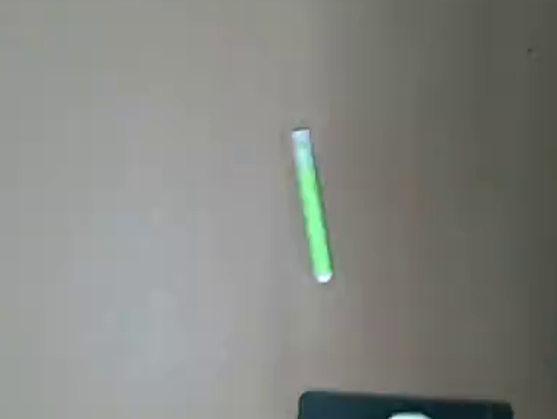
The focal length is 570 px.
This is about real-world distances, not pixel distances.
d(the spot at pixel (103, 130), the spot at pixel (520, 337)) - 420 mm.
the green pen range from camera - 501 mm.
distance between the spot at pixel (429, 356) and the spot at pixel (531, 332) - 97 mm.
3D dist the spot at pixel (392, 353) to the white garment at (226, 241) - White garment not found.
